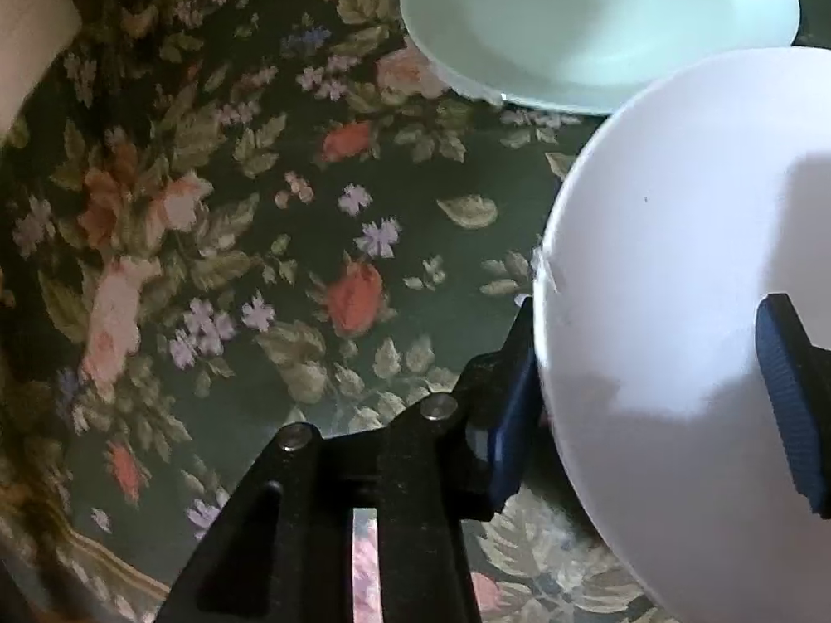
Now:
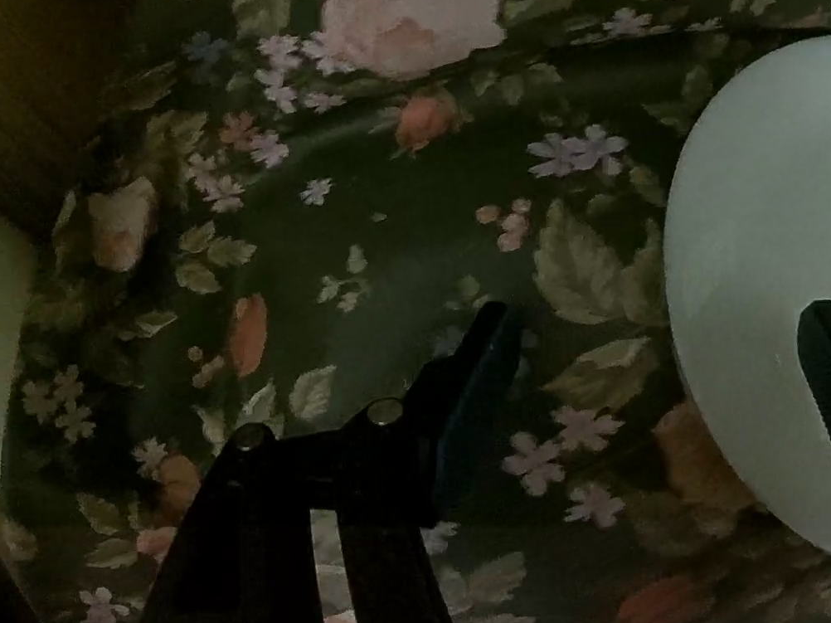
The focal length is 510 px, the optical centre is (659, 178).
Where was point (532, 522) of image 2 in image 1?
[299, 103]
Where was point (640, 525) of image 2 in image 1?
[353, 99]
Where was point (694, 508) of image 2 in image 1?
[385, 91]
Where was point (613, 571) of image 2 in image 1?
[330, 122]
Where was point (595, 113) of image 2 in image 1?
out of view
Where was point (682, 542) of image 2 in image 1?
[372, 107]
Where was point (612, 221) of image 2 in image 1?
out of view
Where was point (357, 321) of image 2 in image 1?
[248, 42]
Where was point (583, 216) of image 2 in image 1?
out of view
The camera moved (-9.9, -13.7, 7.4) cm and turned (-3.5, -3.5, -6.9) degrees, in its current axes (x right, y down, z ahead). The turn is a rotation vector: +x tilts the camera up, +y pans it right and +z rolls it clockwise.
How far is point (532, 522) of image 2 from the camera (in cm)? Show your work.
Match in image 1: (299, 103)
Lens distortion: too large to triangulate
Depth ≈ 9.7 cm
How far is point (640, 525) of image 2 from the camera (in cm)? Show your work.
Match in image 1: (353, 99)
Lens distortion: too large to triangulate
Depth ≈ 10.1 cm
